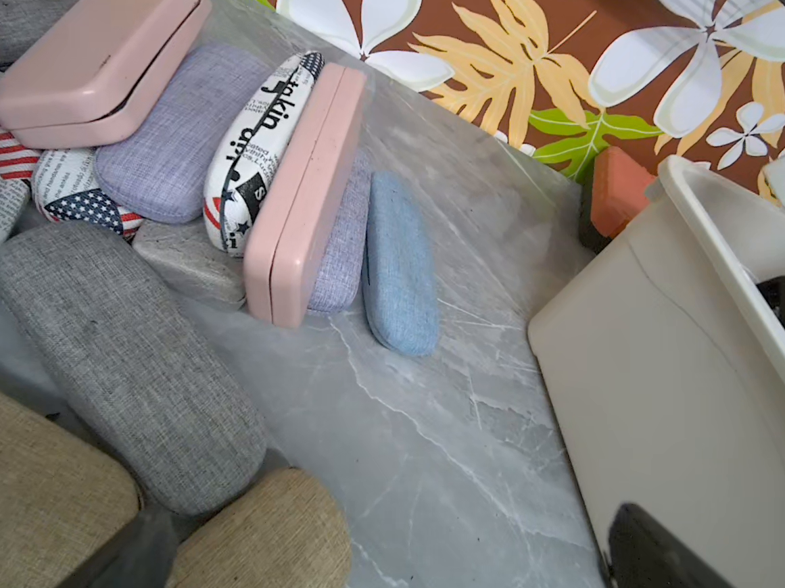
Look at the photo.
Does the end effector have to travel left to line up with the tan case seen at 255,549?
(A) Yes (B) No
(A) Yes
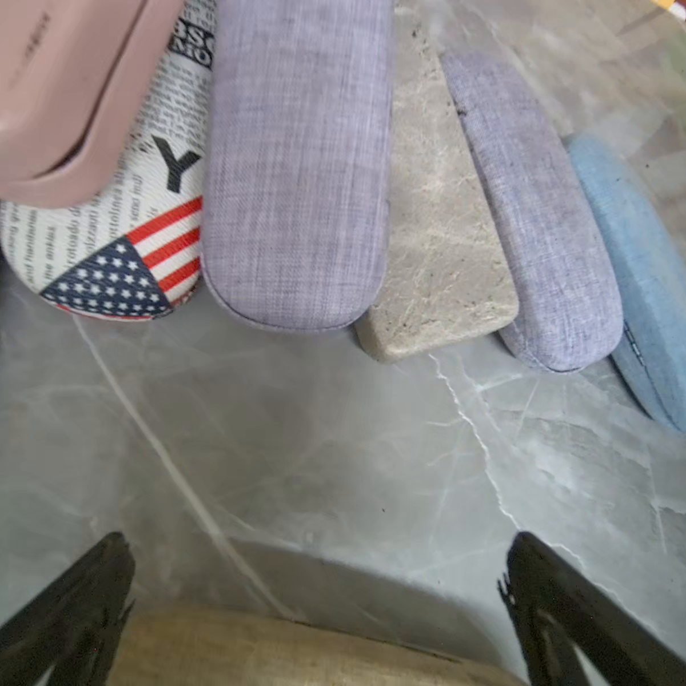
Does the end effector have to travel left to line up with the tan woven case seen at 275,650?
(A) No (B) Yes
(B) Yes
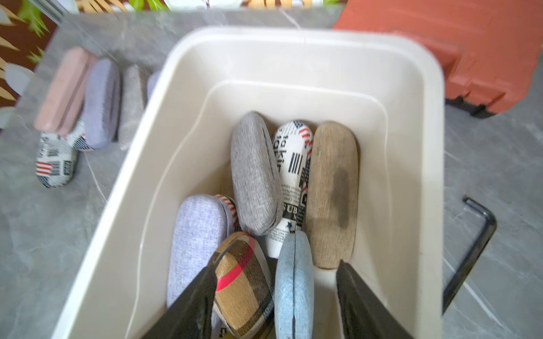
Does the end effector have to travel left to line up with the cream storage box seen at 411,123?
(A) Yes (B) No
(B) No
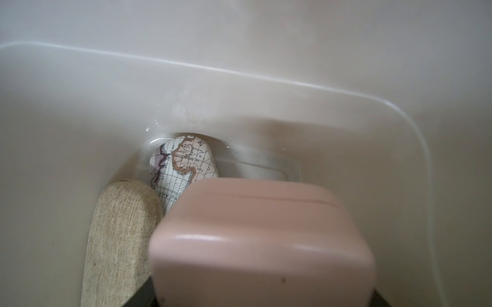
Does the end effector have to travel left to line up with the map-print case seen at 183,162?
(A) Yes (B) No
(A) Yes
